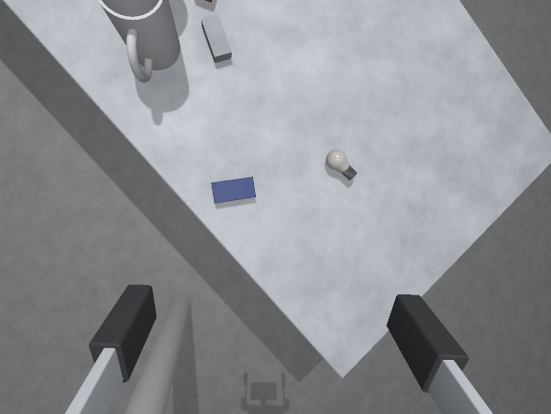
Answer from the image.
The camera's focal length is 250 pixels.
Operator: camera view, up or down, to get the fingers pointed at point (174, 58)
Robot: up
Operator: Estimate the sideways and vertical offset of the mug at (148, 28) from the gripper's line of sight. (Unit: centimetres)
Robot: left by 12.0 / up by 14.1
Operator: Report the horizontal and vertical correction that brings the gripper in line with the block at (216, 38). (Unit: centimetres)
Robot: left by 6.2 / up by 14.7
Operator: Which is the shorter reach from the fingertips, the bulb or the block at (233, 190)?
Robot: block
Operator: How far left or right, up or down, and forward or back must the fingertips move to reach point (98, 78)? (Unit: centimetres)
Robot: left by 21.7 / up by 9.8 / forward by 28.5
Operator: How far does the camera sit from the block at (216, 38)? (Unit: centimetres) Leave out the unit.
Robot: 33.5
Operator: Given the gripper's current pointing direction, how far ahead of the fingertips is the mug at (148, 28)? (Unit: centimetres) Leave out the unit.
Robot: 22.5
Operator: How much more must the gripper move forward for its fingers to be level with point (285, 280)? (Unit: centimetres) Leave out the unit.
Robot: 21.4
